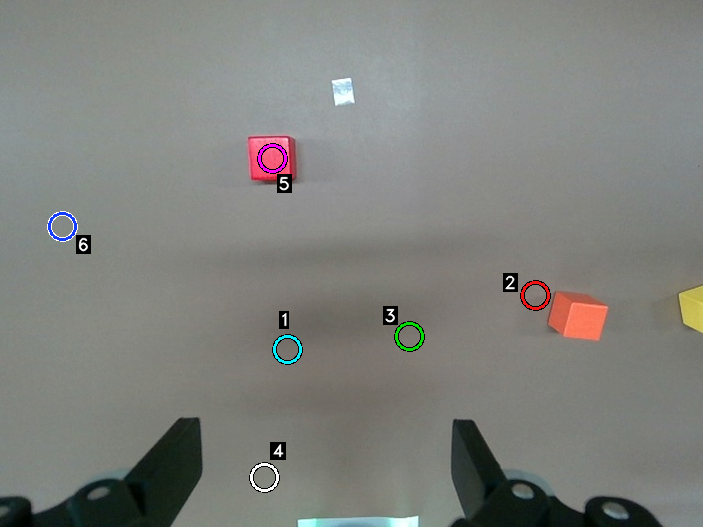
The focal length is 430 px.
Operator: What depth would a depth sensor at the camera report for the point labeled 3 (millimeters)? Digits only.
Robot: 604
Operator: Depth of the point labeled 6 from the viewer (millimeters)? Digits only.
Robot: 557
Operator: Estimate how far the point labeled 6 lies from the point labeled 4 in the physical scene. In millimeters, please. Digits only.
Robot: 464
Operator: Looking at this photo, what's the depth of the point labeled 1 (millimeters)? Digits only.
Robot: 606
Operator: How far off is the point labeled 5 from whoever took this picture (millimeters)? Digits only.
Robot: 494
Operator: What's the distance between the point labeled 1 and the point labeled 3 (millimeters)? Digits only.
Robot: 174
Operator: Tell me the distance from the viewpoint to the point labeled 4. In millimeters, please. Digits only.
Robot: 658
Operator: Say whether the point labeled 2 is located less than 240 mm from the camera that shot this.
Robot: no
